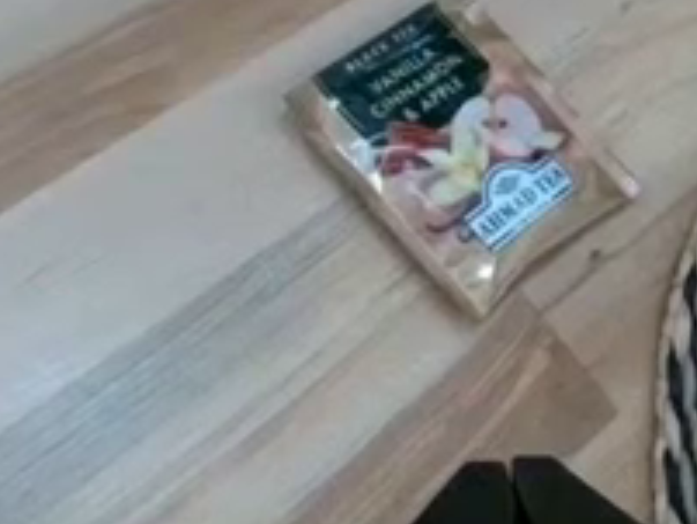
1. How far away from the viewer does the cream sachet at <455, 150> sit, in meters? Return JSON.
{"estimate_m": 0.281}
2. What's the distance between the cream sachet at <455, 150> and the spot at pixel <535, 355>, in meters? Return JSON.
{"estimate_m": 0.055}
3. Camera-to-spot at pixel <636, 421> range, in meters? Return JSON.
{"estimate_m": 0.269}
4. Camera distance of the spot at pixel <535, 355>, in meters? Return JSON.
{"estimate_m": 0.270}
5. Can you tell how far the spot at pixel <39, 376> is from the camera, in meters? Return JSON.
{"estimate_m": 0.250}
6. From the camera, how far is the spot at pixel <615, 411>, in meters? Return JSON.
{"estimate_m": 0.268}
